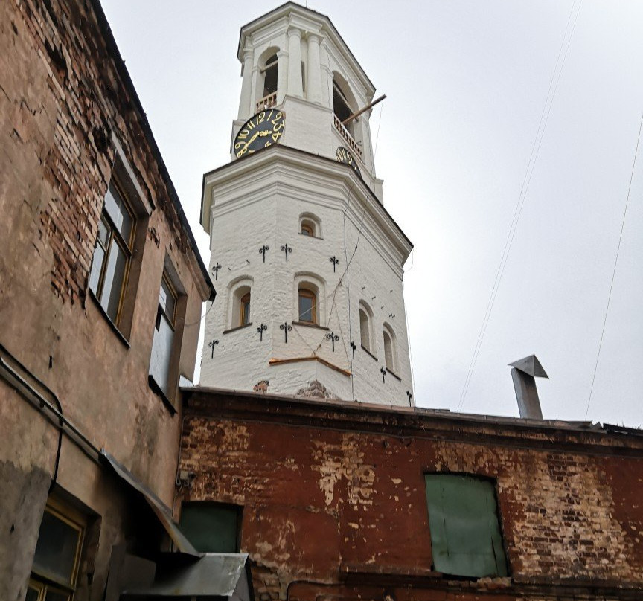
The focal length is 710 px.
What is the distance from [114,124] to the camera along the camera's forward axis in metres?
8.18

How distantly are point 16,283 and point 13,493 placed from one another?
1.68 metres

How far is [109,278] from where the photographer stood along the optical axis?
8.11m

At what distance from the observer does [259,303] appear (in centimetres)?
2014

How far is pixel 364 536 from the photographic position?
10.2 metres

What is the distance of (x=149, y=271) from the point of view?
29.7ft

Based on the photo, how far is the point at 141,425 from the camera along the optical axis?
848cm

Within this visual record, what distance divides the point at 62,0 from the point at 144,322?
369cm

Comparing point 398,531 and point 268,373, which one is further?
point 268,373

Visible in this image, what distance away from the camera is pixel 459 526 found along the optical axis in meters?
10.7

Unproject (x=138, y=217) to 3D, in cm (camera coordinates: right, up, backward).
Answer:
(-234, 106, -909)

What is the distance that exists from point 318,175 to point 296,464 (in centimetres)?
1460

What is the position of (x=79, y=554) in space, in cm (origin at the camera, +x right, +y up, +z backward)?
(-228, -240, -668)

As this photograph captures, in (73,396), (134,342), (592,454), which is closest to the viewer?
(73,396)

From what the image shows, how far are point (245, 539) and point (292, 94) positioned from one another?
805 inches

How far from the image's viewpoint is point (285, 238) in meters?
21.5

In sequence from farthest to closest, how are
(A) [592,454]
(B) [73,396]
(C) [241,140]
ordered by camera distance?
(C) [241,140], (A) [592,454], (B) [73,396]

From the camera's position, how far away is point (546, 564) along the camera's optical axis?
10492 millimetres

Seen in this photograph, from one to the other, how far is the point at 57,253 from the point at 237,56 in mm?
27160

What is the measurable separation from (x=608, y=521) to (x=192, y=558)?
684 cm

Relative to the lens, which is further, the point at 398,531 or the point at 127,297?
the point at 398,531

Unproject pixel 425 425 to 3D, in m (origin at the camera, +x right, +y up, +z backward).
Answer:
(1.66, -2.01, -11.34)

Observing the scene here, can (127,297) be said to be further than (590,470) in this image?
No
